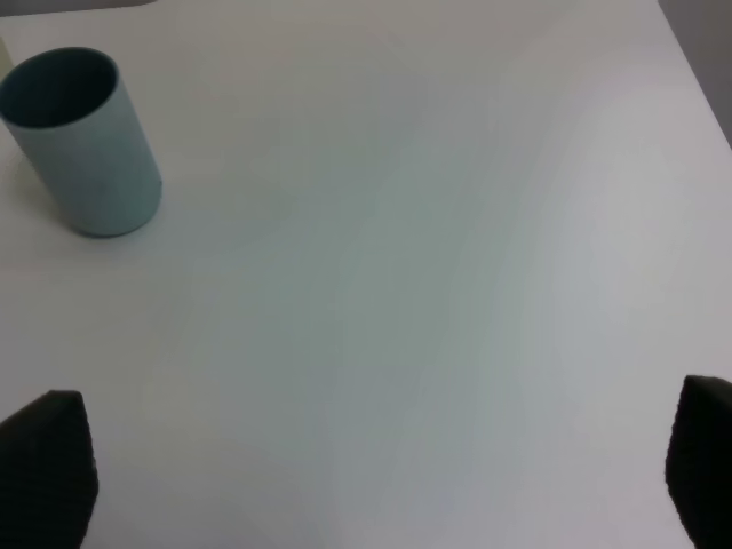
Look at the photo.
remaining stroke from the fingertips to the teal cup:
28 cm
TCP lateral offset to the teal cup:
Left 16 cm
